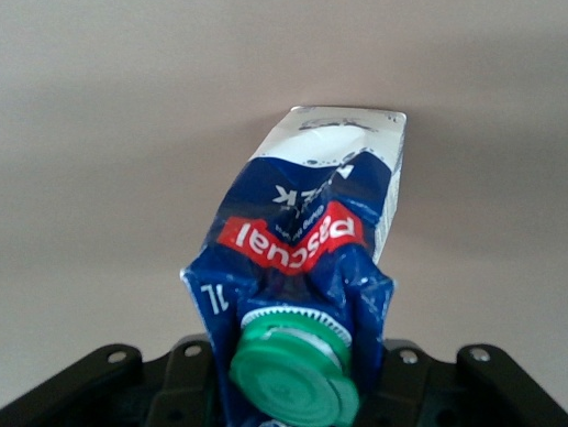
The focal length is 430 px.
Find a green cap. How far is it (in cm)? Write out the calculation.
Location: (291, 363)
Edges: (238, 347), (357, 393)
Apparent size = sqrt((357 - 238)^2 + (393 - 347)^2) = 128 px
True size: about 3.2 cm
Depth = focal length * true size / apparent size = 430 * 3.2 / 128 = 10.8 cm
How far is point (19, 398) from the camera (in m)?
0.095
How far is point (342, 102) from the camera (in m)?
0.281
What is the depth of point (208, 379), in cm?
10.1
